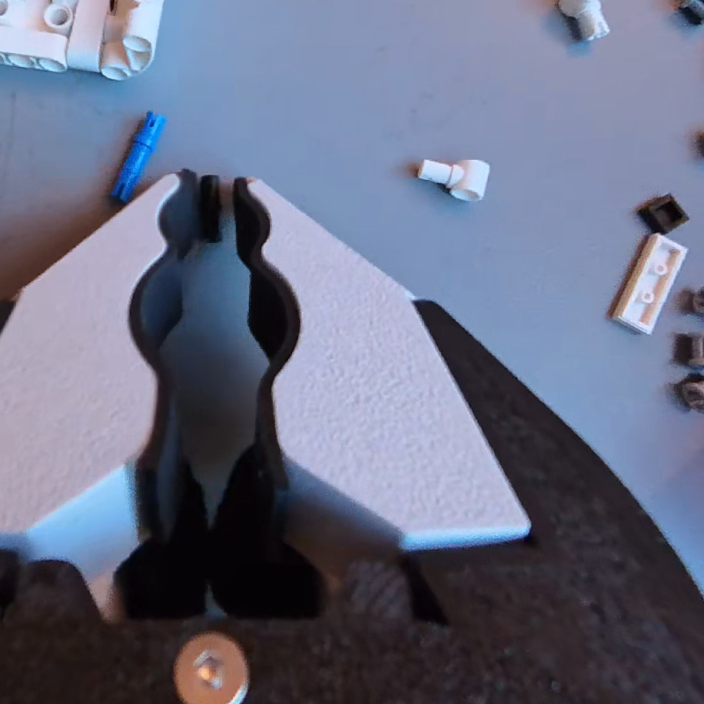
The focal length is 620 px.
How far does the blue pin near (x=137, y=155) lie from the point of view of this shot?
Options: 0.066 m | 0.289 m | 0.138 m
0.138 m
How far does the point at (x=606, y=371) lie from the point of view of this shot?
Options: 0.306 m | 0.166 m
0.166 m
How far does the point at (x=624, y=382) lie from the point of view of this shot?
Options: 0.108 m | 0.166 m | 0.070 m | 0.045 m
0.166 m
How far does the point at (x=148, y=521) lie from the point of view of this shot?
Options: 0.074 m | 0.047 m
0.074 m
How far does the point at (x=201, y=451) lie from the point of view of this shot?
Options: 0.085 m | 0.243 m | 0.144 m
0.144 m
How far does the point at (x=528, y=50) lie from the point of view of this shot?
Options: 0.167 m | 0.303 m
0.167 m
